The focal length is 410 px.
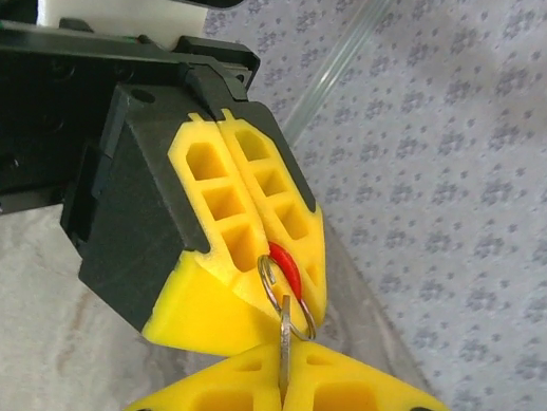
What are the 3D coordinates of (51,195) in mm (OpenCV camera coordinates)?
(-70, -3, 130)

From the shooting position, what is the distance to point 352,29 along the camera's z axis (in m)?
0.845

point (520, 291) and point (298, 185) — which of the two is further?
point (520, 291)

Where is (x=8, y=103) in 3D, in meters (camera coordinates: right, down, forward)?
(-0.060, -0.023, 0.094)

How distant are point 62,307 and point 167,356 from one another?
0.445 ft

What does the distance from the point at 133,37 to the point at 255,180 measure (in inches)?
2.47

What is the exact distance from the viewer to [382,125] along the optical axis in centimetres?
82.3

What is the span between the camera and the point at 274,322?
0.099 m

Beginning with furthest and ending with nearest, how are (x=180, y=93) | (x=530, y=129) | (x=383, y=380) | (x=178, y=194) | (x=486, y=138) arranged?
(x=486, y=138) → (x=530, y=129) → (x=180, y=93) → (x=178, y=194) → (x=383, y=380)

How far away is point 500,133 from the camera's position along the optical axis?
0.651 meters

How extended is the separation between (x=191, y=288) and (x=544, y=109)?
2.233 ft

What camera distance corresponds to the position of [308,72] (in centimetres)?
90.3

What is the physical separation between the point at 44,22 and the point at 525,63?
0.703 metres

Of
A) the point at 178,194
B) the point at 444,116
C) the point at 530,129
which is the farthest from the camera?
the point at 444,116

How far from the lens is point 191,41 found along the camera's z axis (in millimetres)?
138

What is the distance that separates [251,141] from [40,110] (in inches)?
2.17

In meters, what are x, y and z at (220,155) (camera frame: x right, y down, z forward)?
(-0.014, -0.013, 0.107)

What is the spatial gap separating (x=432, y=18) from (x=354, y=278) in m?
0.507

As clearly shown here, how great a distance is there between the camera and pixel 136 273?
10.5 centimetres

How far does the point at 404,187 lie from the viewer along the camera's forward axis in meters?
0.779

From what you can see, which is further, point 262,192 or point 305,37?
point 305,37

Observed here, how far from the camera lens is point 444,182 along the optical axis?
2.363ft

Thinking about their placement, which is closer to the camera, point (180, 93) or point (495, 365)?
point (180, 93)
